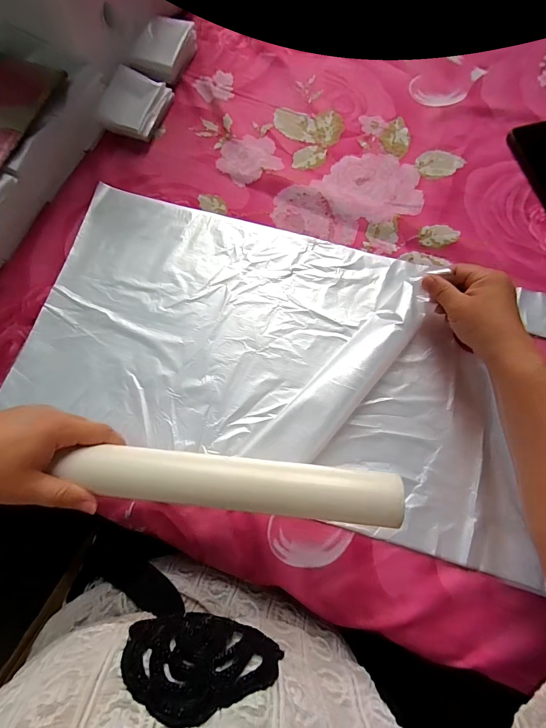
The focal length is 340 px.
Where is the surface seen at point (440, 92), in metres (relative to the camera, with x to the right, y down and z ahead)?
(0.236, -0.382, 0.475)

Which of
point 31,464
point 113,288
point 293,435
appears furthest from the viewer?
point 113,288

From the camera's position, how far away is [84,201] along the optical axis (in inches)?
16.55

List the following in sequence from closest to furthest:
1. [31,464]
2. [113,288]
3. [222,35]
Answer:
[31,464], [113,288], [222,35]

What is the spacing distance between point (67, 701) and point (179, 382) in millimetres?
245

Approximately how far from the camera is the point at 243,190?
17.09 inches

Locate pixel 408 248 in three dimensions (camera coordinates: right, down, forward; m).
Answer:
(0.165, -0.141, 0.412)

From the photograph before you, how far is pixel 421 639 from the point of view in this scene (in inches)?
12.21

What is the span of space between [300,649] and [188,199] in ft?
1.595

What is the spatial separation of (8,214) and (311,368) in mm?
381

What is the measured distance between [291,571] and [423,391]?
0.225 m

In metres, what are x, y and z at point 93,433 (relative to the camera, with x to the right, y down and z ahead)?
(-0.143, 0.055, 0.268)

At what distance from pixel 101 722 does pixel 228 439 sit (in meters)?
0.209

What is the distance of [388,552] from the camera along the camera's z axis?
0.324 metres

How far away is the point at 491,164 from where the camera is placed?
443mm

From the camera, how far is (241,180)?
438 millimetres

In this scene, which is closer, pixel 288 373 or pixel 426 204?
pixel 288 373

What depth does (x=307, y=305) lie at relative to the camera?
0.389 m

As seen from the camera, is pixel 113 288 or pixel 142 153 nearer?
pixel 113 288

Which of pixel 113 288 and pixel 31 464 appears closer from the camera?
pixel 31 464

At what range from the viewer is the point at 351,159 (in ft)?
1.471

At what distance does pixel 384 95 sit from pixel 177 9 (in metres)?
0.345

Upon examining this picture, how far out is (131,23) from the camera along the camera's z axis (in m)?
0.446
